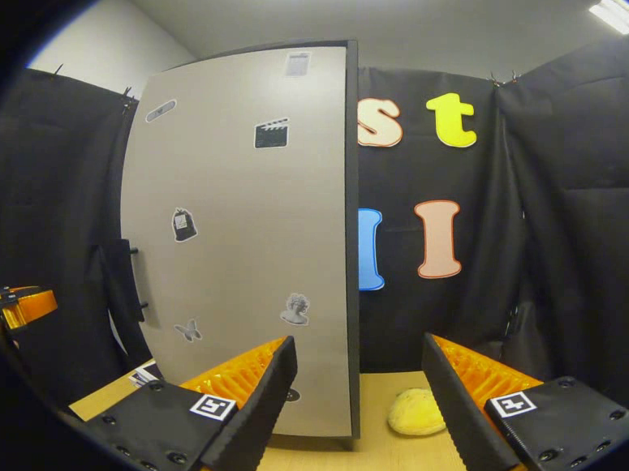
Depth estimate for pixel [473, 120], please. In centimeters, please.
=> Roughly 77.7 centimeters
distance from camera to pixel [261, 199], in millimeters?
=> Roughly 322 millimeters
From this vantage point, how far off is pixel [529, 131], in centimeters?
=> Roughly 58.9 centimeters
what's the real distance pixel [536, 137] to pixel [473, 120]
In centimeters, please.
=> Roughly 28.2 centimeters
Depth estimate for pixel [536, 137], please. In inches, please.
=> Roughly 22.0 inches
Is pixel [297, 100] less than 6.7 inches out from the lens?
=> No
